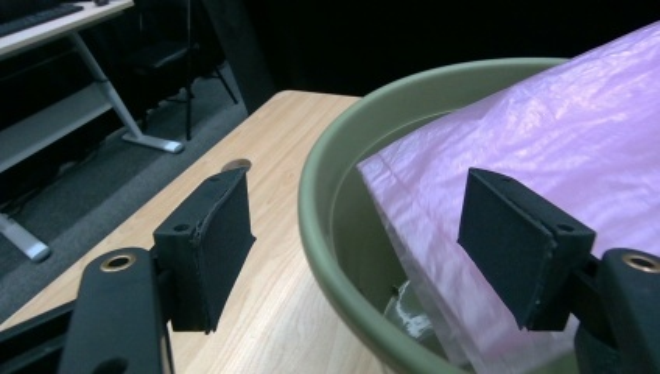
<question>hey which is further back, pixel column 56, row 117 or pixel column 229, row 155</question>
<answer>Pixel column 56, row 117</answer>
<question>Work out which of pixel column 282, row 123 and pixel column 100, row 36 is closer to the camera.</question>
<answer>Pixel column 282, row 123</answer>
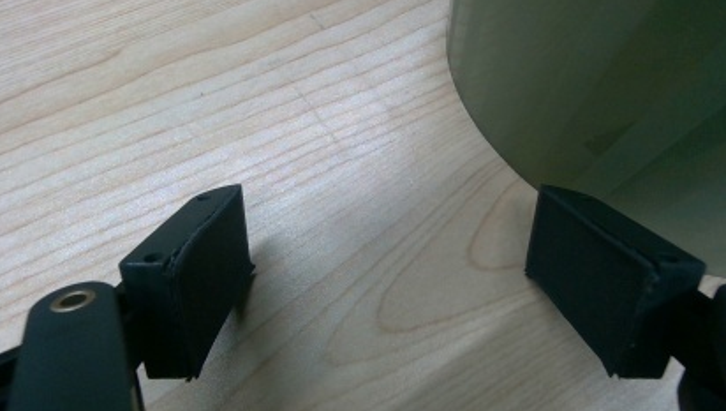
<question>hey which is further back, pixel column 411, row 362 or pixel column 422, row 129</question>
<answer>Pixel column 422, row 129</answer>
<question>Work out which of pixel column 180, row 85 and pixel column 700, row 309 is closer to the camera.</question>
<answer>Pixel column 700, row 309</answer>
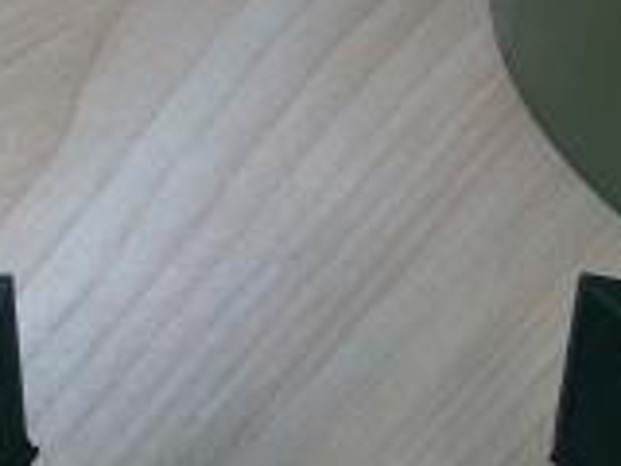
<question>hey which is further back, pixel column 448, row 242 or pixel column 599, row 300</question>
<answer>Pixel column 448, row 242</answer>
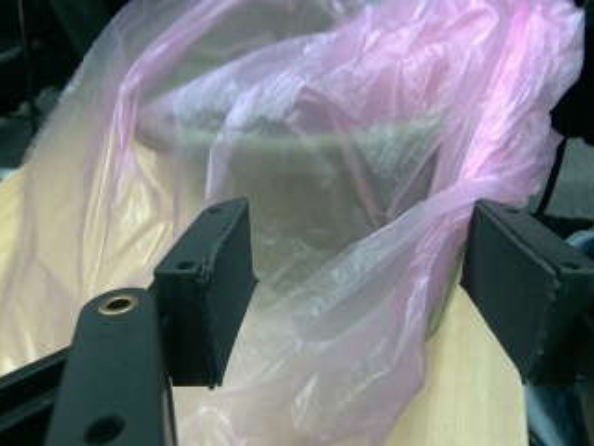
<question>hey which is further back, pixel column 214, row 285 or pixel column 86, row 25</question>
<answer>Pixel column 86, row 25</answer>
